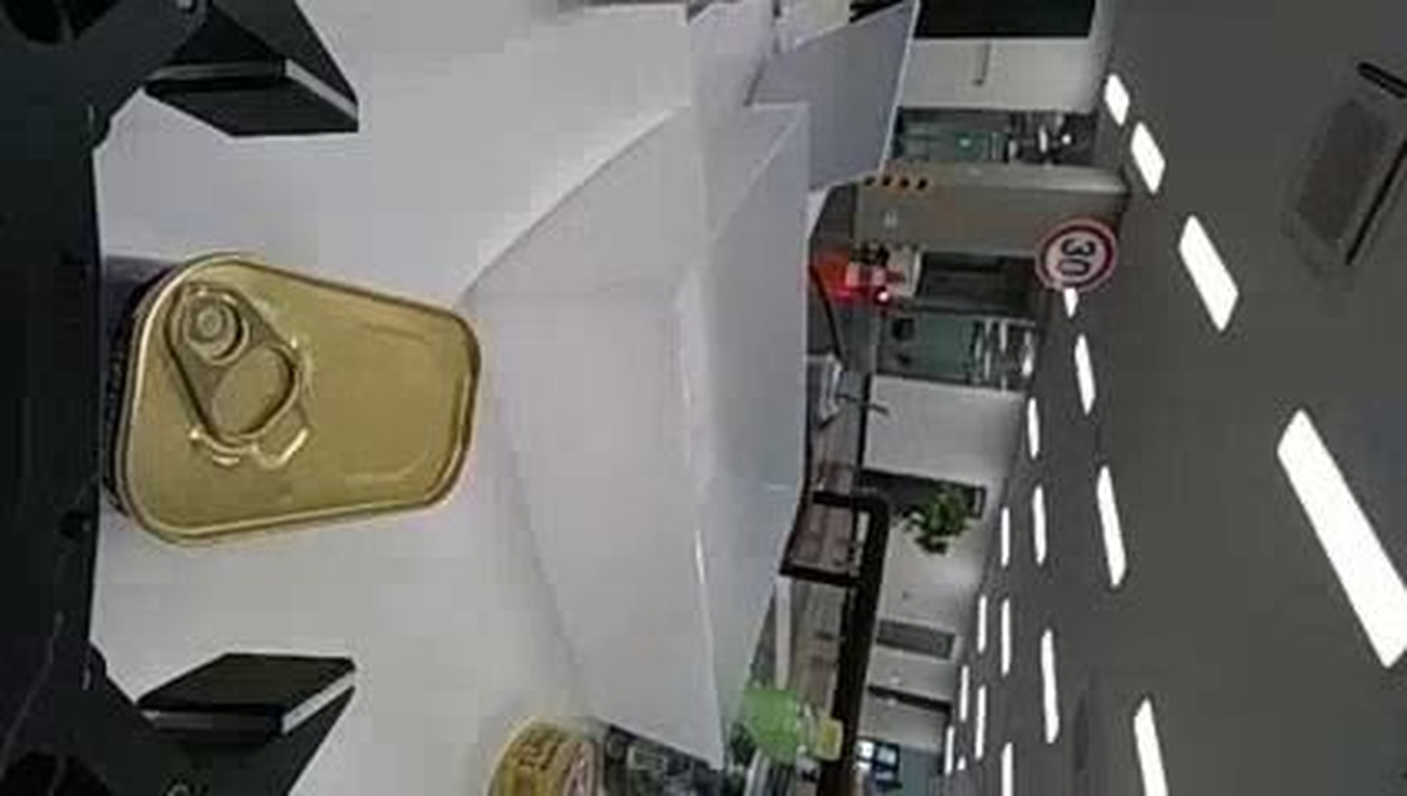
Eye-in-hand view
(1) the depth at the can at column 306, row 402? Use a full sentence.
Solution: Seen from the camera, the can at column 306, row 402 lies at a depth of 15.8 centimetres.
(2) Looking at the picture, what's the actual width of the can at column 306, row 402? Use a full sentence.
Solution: The can at column 306, row 402 measures 5.4 centimetres across.
